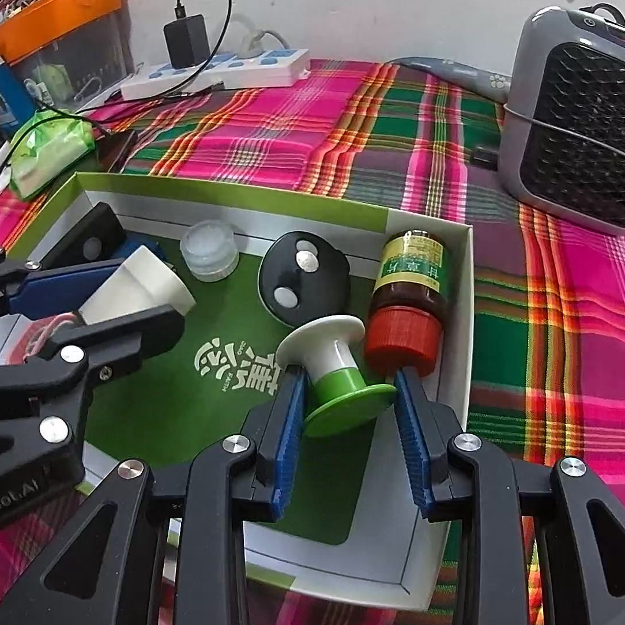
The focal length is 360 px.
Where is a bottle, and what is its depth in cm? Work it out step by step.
Pixel: (408, 307)
Endpoints: (372, 298), (447, 308)
Apparent size = √((447 - 372)² + (308 - 298)²) = 76 px
True size ≈ 2.9 cm
Depth = focal length · true size / apparent size = 360 · 2.9 / 76 = 13.7 cm
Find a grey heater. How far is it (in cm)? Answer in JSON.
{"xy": [601, 109], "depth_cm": 13.5}
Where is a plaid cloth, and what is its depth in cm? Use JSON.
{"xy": [610, 353], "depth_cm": 14.2}
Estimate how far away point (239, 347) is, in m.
0.15
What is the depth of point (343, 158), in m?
0.23
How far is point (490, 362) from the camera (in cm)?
14.4
